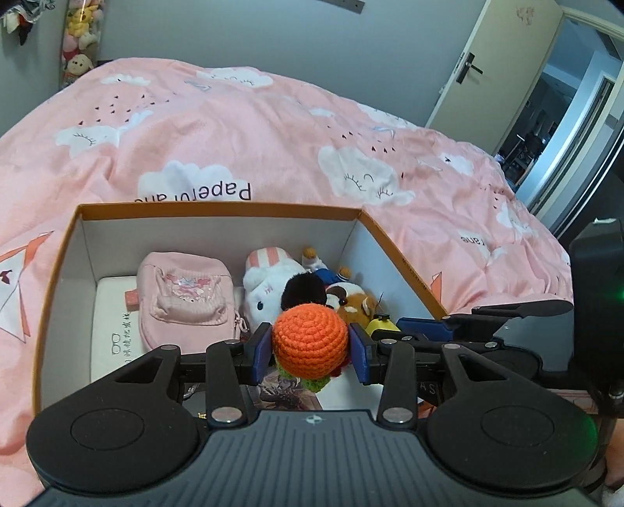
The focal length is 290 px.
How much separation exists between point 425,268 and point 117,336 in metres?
0.351

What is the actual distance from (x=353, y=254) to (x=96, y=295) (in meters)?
0.264

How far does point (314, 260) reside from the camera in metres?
0.283

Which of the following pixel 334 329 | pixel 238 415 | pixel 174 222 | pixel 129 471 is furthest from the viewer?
pixel 174 222

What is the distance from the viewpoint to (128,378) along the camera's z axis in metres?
0.070

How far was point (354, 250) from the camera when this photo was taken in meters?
0.304

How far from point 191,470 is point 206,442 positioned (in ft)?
0.035

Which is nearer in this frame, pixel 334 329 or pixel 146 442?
pixel 146 442

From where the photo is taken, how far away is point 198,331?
203 millimetres

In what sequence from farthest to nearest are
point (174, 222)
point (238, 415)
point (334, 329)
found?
1. point (174, 222)
2. point (334, 329)
3. point (238, 415)

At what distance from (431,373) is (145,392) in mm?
89

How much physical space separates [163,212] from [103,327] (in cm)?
11.3

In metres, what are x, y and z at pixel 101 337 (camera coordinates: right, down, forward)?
(-0.179, 0.063, 0.185)

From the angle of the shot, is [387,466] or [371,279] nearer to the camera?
[387,466]

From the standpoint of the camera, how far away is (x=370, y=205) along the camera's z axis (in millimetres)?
363

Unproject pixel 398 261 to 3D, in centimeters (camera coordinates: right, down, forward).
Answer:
(7.6, -0.1, 26.2)

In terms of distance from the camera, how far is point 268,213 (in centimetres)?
24.9

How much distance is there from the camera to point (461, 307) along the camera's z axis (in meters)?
0.335

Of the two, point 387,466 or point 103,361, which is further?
point 103,361

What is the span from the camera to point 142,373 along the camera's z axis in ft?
0.249

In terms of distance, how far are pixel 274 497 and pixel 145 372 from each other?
63mm

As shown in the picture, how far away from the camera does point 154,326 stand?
0.189 m

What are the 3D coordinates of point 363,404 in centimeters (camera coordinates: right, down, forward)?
(4.0, 12.2, 22.5)
